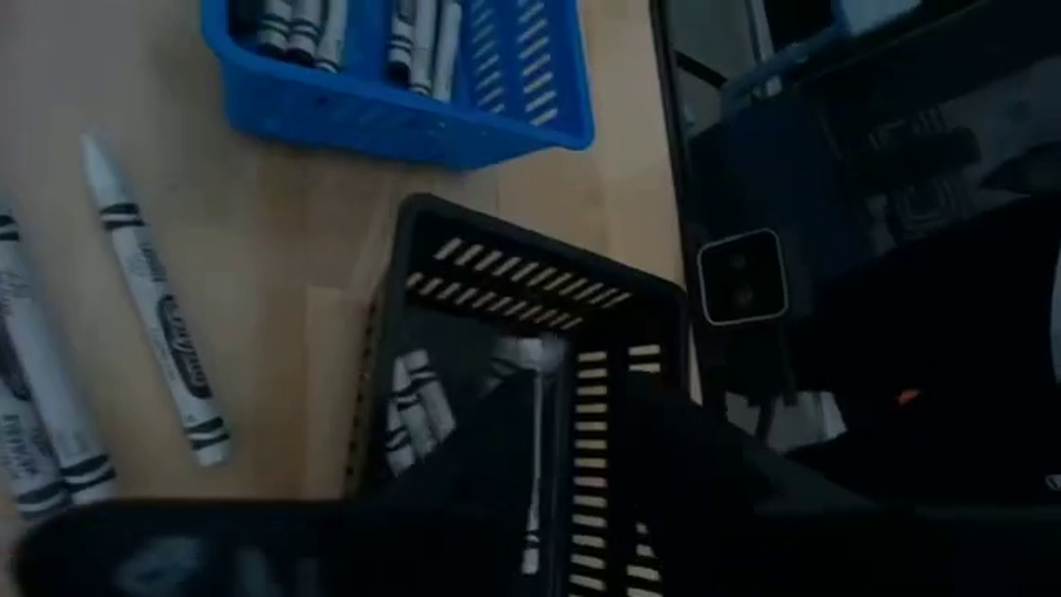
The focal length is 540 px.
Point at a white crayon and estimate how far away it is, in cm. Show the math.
Location: (120, 213)
Edge pixels: (91, 139), (218, 463)
Apparent span = √((218 − 91)² + (463 − 139)²) = 348 px
Real span ≈ 9.2 cm
Depth = focal length × real span ÷ apparent span = 540 × 9.2 ÷ 348 = 14.3 cm
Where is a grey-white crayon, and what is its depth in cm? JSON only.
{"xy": [425, 52], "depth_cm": 20.2}
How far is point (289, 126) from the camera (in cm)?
15.5
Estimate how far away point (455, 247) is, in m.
0.157
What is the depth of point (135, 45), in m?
0.154
